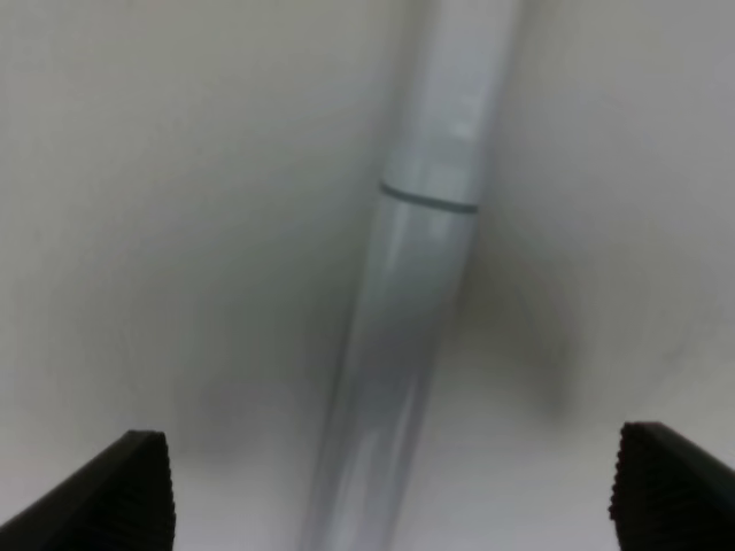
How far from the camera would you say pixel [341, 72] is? 11.5 cm
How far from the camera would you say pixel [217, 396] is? 13.2 cm
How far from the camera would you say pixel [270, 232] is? 12.2 cm
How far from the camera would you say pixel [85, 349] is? 12.7 cm
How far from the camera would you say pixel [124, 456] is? 10.7 cm
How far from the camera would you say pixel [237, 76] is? 11.4 cm
